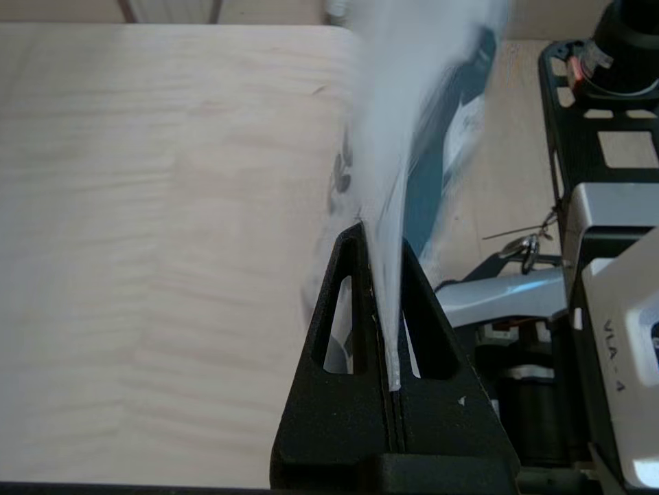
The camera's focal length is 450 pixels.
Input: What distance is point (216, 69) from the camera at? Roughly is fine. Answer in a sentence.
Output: Point (216, 69) is at a depth of 320 millimeters.
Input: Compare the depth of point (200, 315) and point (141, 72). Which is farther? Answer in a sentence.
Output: In terms of distance to the camera, between point (200, 315) and point (141, 72) the larger belongs to point (141, 72).
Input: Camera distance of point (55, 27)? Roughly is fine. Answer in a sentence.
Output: The z-distance from the camera to point (55, 27) is 340 millimeters.
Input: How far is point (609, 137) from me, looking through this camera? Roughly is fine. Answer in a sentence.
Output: The range from the camera to point (609, 137) is 488 millimeters.
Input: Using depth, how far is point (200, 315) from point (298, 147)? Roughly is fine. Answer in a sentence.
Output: The distance from point (200, 315) to point (298, 147) is 123 millimeters.
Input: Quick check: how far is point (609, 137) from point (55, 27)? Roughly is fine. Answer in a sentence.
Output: The distance separating point (609, 137) and point (55, 27) is roughly 537 millimeters.
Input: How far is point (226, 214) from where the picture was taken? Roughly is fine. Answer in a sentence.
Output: The photo places point (226, 214) at a depth of 267 millimeters.
